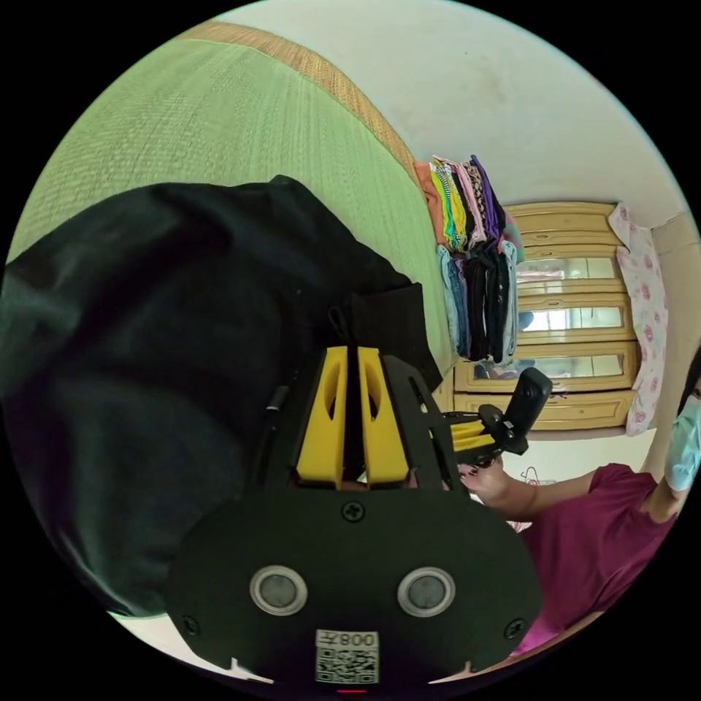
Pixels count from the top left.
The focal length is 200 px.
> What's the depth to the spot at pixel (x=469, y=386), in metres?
Its depth is about 2.661 m.
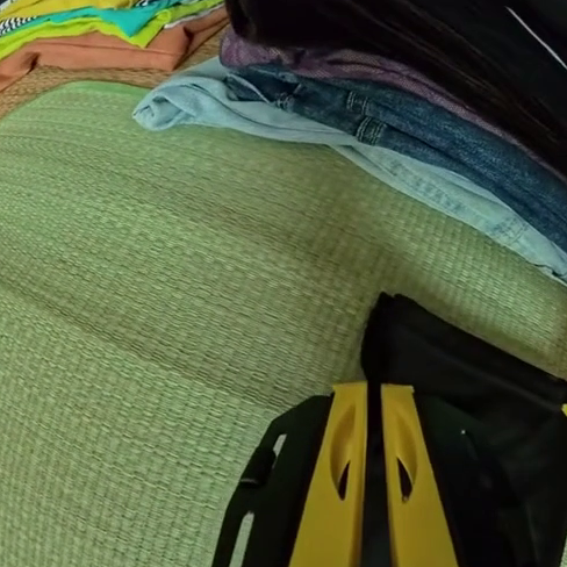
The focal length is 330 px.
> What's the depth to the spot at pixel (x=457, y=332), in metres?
Its depth is about 0.335 m.
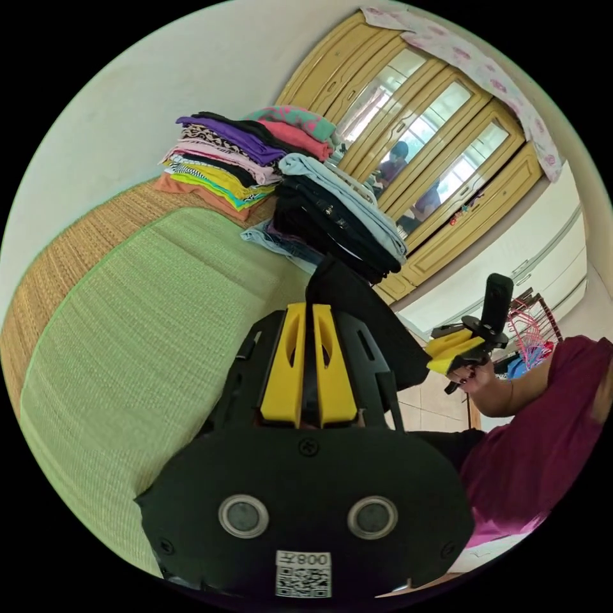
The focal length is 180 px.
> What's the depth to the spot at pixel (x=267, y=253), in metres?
Its depth is about 0.779 m.
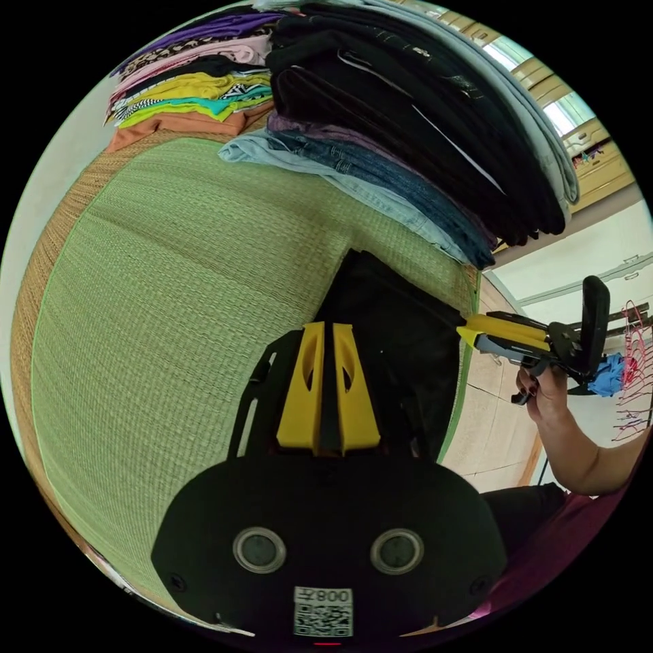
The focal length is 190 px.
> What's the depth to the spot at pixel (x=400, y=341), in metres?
Its depth is about 0.374 m.
